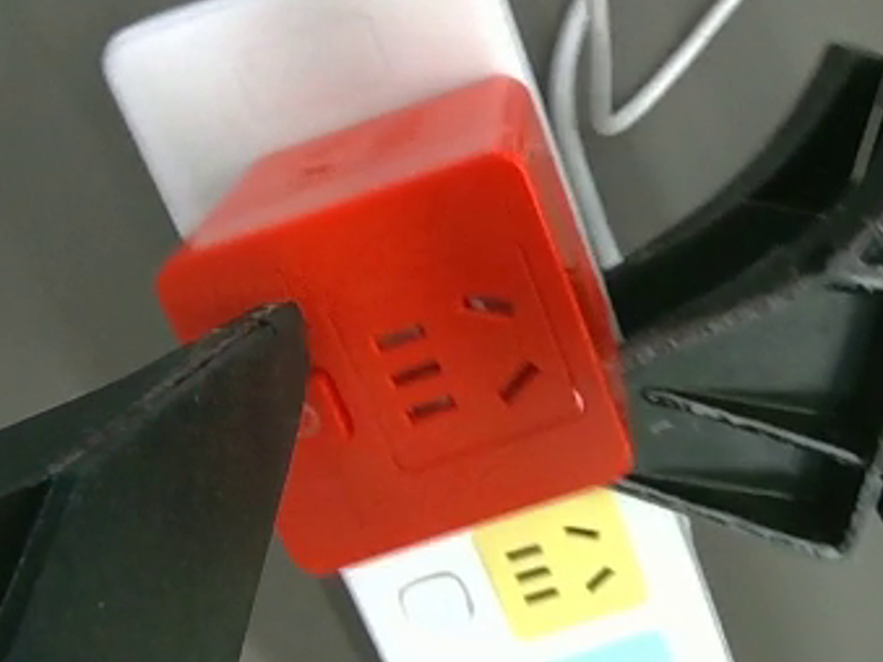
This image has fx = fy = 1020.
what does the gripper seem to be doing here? handling a plug adapter over a power strip
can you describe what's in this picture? a black two-fingered gripper is around a red cube-shaped plug adapter with socket slots on its front. behind it is a white power strip with a yellow socket section and a bit of light blue at the bottom edge. it's all on a plain grey surface, with a pale cable near the top.
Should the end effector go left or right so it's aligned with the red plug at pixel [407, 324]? That's left.
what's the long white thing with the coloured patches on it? it's a power strip.
